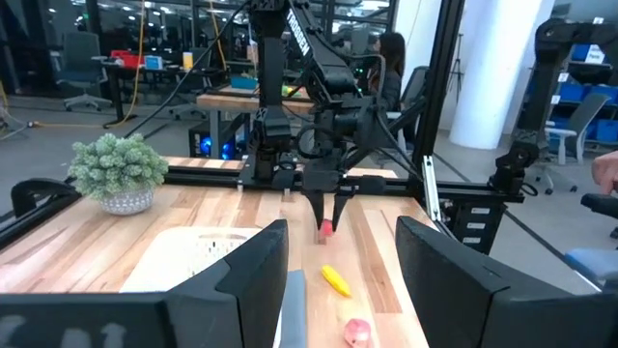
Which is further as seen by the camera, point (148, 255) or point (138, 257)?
point (138, 257)

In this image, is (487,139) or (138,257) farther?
(487,139)

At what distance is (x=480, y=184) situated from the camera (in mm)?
816

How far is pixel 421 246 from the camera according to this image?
0.281ft

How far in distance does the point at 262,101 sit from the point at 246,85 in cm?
179.7

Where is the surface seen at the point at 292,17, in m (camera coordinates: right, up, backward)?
(-0.035, 0.279, -0.547)

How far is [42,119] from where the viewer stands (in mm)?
4255

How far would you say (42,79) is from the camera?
15.225 feet

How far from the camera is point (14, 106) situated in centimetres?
451.7

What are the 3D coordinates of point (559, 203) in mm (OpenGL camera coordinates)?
(2464, -263, -3081)

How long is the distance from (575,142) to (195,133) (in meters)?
4.001

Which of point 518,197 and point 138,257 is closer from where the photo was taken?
point 138,257

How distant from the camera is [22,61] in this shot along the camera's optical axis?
453.9 centimetres

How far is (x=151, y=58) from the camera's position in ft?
13.478

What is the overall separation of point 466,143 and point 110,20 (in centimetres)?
539.4

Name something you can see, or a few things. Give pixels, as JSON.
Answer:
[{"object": "person", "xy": [392, 58]}]

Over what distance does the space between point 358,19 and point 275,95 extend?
4.466m

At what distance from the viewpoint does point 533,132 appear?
687 millimetres
